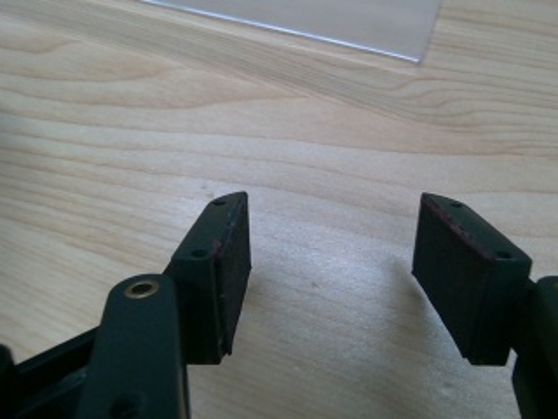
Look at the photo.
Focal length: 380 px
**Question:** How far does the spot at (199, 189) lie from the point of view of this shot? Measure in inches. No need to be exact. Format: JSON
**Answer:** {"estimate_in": 5}

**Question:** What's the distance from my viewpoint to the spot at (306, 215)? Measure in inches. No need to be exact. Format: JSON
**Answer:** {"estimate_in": 5}

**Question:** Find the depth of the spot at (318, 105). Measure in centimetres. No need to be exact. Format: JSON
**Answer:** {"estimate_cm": 15}

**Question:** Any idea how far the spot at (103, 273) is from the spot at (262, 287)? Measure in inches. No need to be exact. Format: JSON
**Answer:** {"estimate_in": 2}

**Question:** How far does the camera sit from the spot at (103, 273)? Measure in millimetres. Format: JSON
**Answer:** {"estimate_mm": 122}

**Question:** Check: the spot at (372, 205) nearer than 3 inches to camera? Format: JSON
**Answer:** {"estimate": false}

